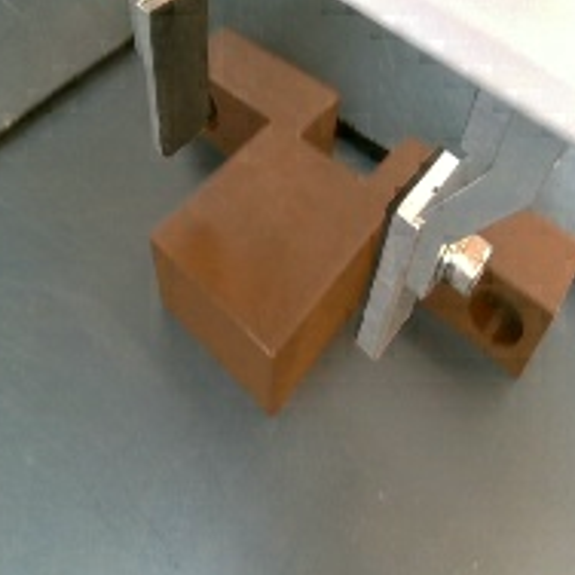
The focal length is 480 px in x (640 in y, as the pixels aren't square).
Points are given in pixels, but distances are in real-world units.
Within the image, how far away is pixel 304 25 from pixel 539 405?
0.18m

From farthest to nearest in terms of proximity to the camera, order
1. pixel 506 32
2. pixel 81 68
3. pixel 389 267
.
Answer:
pixel 81 68 > pixel 389 267 > pixel 506 32

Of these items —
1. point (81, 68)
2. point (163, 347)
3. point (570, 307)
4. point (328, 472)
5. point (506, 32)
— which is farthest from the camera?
point (81, 68)

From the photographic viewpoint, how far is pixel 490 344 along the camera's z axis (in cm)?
18.6

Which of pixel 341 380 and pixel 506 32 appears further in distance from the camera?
pixel 341 380

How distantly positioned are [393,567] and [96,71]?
25.3 centimetres

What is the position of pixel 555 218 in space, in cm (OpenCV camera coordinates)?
(11.0, -2.1, 21.0)

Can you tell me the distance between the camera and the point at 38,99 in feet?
0.82

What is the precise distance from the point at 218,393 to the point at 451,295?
0.09 m

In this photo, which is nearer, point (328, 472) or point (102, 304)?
point (328, 472)

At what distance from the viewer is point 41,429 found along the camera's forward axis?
0.16 meters

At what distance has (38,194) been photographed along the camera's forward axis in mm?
224

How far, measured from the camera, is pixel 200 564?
144 millimetres

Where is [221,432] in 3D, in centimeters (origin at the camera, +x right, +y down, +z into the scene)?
(-2.3, 3.9, 16.7)

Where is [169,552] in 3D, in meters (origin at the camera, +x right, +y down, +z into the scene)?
(-0.037, 0.062, 0.145)

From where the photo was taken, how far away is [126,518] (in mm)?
149

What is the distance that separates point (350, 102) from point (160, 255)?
12.3 cm

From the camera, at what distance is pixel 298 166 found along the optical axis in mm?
193

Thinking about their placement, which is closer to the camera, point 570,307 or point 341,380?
point 341,380

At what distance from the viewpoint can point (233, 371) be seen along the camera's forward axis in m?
0.17

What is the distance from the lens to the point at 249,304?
0.16 m

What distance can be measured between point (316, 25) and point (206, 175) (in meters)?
0.09

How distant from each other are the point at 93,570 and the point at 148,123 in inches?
6.90
